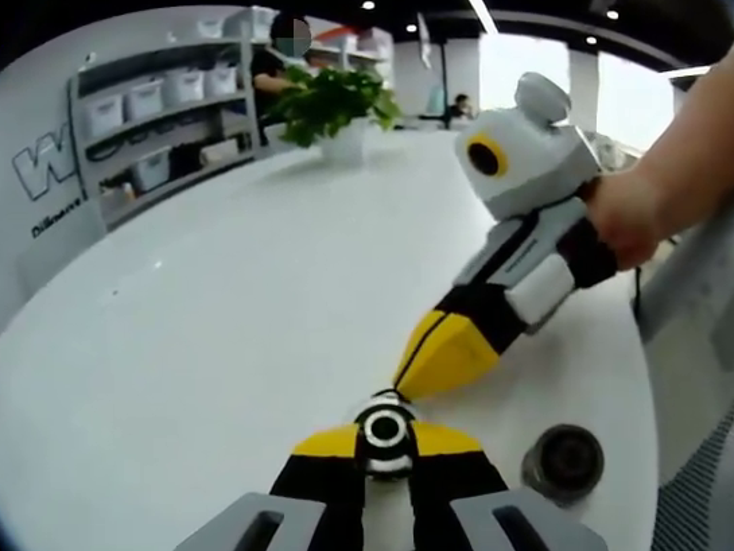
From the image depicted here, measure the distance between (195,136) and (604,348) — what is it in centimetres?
292.4

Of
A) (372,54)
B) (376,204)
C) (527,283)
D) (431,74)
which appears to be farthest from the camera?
(431,74)

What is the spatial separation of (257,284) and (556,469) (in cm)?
27.5

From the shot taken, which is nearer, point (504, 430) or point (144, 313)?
point (504, 430)

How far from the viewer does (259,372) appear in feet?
0.58

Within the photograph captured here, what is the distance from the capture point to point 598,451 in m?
0.08

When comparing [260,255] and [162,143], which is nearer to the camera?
[260,255]

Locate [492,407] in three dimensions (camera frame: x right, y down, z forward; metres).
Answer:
(0.070, 0.073, 0.136)

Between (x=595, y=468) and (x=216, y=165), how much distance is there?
245.1 cm

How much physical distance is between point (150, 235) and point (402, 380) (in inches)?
25.06

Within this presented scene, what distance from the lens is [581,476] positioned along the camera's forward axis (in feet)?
0.25

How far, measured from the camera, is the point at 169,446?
124 mm

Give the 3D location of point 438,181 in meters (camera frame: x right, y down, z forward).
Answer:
(0.136, -0.184, 0.524)

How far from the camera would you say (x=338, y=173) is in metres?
0.65

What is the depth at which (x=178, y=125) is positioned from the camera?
1864mm

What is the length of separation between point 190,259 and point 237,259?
0.09 m

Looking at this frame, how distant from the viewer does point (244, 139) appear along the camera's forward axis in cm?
236.3

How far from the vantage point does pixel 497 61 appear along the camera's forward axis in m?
3.58

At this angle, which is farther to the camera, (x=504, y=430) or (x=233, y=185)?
(x=233, y=185)

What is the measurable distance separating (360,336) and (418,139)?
46.09 inches

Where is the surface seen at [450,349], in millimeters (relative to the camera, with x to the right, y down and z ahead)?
(37, 33, 121)

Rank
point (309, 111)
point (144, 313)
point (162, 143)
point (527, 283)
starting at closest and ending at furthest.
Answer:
point (527, 283)
point (144, 313)
point (309, 111)
point (162, 143)

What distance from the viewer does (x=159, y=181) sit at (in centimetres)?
165.2
